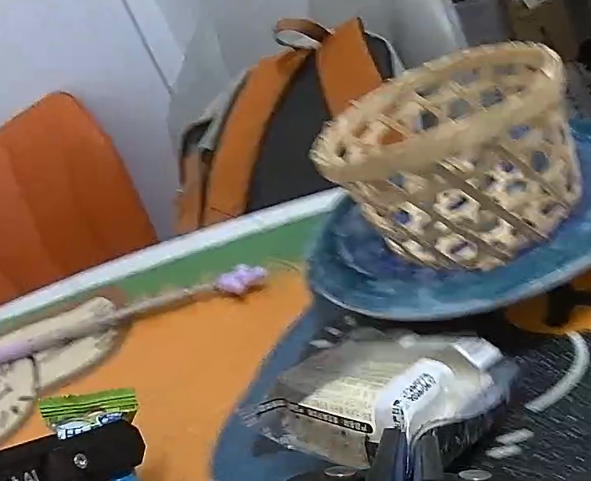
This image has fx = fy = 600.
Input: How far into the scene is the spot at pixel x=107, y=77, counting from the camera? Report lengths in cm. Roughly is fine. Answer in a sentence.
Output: It's about 104 centimeters away.
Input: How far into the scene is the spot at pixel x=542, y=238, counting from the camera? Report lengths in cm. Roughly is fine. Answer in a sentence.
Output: It's about 22 centimeters away.
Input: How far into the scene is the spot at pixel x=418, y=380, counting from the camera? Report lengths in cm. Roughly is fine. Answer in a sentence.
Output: It's about 15 centimeters away.
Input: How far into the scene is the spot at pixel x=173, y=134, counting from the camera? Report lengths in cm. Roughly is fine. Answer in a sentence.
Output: It's about 85 centimeters away.
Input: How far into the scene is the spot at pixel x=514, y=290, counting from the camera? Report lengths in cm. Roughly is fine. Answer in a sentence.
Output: It's about 19 centimeters away.
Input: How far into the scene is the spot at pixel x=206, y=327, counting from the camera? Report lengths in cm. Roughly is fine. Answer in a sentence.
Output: It's about 33 centimeters away.
